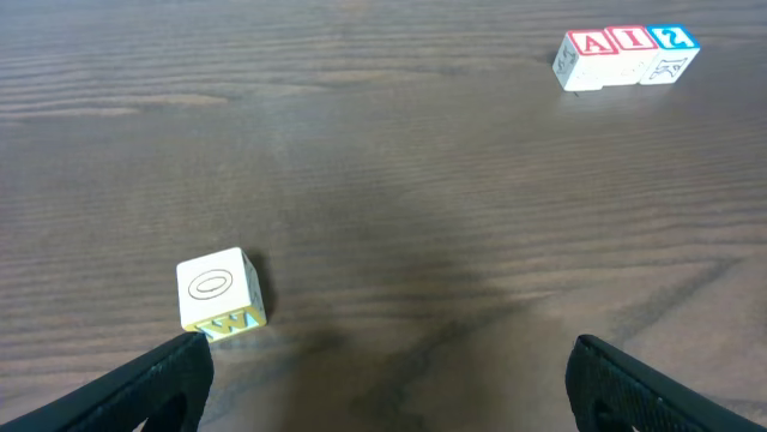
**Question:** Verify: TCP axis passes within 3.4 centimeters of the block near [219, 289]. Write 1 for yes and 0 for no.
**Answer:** 0

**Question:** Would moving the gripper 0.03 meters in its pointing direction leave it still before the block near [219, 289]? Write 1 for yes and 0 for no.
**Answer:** 1

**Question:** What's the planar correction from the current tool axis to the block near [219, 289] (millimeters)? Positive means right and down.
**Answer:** [-72, 31]

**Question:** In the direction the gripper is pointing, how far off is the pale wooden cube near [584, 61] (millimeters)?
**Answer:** 219

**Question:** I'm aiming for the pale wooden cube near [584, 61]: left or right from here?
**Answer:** right

